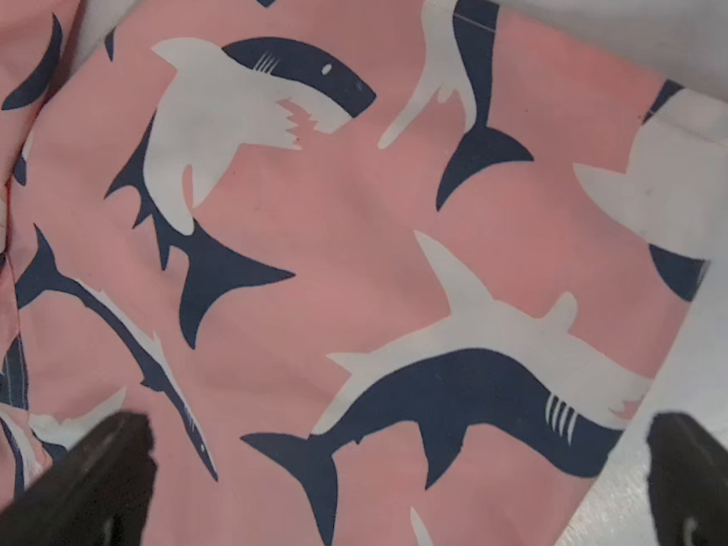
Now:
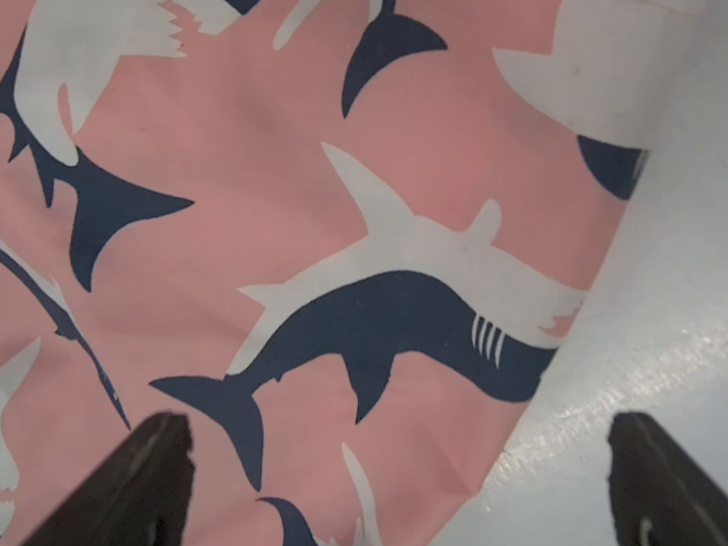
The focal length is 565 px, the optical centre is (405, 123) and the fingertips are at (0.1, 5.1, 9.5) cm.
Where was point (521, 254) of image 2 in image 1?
[594, 343]
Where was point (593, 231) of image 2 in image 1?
[659, 326]
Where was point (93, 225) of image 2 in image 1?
[200, 288]
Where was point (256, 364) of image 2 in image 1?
[338, 426]
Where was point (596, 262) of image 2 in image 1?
[662, 354]
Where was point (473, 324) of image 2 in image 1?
[547, 402]
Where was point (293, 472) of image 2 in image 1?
[362, 533]
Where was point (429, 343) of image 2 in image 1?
[502, 417]
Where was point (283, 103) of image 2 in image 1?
[384, 195]
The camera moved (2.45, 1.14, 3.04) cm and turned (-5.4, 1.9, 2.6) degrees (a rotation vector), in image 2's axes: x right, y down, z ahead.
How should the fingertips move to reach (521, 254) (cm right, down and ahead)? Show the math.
Match in image 1: (594, 343)
Lens distortion: small
Without the rotation = (594, 343) rotated by (5.4, -1.9, -2.6) degrees = (576, 274)
Disparity in x = 576 - 521 = 55 px
Pixels from centre = 576 - 405 = 171 px
Depth = (focal length * move right - pixels from centre * move ahead) / disparity = (565 * 2.45 - 171 * 3.04) / 55 = (1384.25 - 519.84) / 55 = 864.41 / 55 = 15.7 cm
Right of the camera ≈ 3.2 cm
Down from the camera ≈ 3.4 cm
From the fingertips = (right, down, depth) - fingertips = (3.2, 3.4, 15.7) - (0.1, 5.1, 9.5) = (3.1, -1.7, 6.2) cm
Would the fingertips close on that exact spot? no
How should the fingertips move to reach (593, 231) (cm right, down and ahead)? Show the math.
Match in image 1: (659, 326)
Lens distortion: small
Without the rotation = (659, 326) rotated by (5.4, -1.9, -2.6) degrees = (638, 255)
Disparity in x = 638 - 593 = 45 px
Pixels from centre = 638 - 405 = 233 px
Depth = (focal length * move right - pixels from centre * move ahead) / disparity = (565 * 2.45 - 233 * 3.04) / 45 = (1384.25 - 708.32) / 45 = 675.93 / 45 = 15.0 cm
Right of the camera ≈ 5.0 cm
Down from the camera ≈ 2.6 cm
From the fingertips = (right, down, depth) - fingertips = (5.0, 2.6, 15.0) - (0.1, 5.1, 9.5) = (4.9, -2.5, 5.5) cm
Would the fingertips close on that exact spot? no
